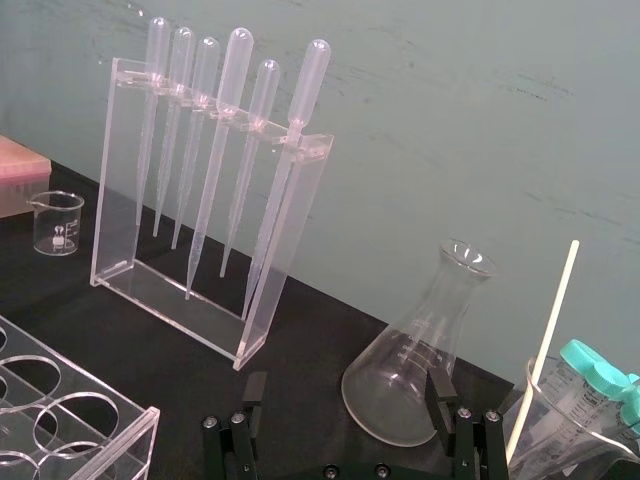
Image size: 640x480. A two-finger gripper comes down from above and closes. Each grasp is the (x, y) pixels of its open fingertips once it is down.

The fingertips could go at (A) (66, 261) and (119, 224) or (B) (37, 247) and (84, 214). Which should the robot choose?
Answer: B

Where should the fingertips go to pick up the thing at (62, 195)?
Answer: [[14, 227], [94, 229]]

